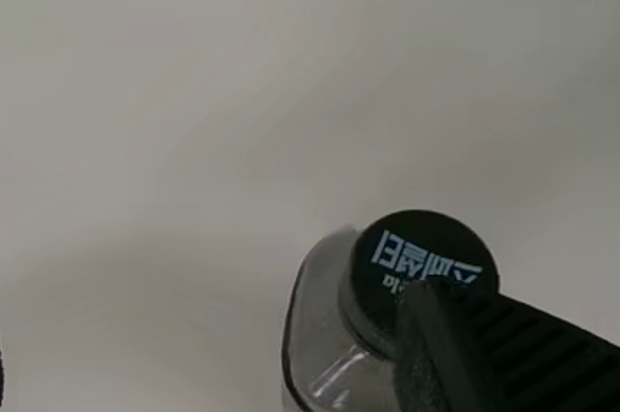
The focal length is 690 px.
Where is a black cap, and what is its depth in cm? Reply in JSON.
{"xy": [405, 247], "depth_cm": 18.0}
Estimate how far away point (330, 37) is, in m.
0.413
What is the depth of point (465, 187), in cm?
37.1
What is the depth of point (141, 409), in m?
0.329
